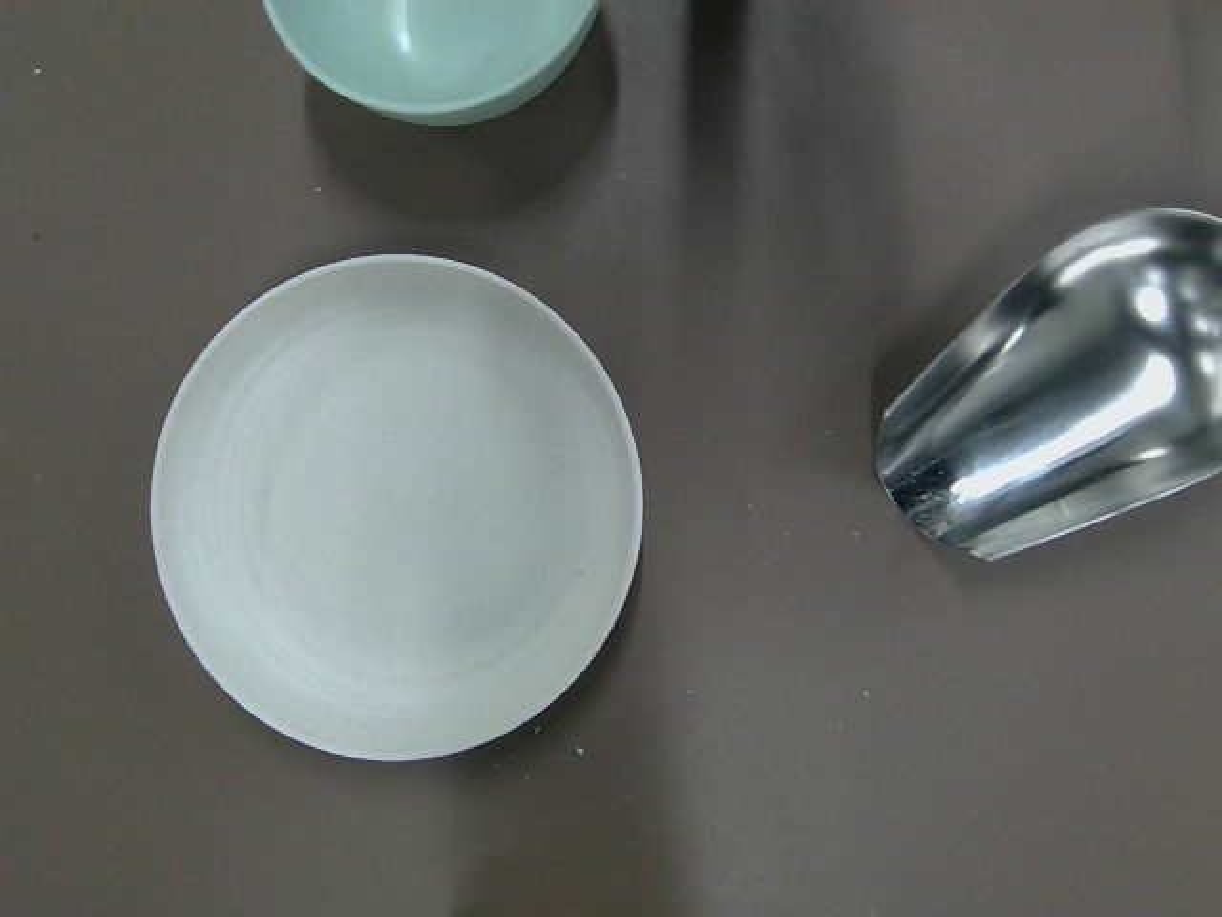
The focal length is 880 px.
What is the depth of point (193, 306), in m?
0.389
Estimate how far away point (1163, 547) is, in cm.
34.7
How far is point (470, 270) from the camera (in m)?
0.354
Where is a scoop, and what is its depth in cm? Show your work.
Location: (1072, 409)
Edge pixels: (1022, 278), (1115, 512)
Size in the image = √((1115 − 1022)² + (512 − 278)²) = 252 px
True size ≈ 9.3 cm
Depth = focal length × true size ÷ size in the image = 880 × 9.3 ÷ 252 = 32.5 cm
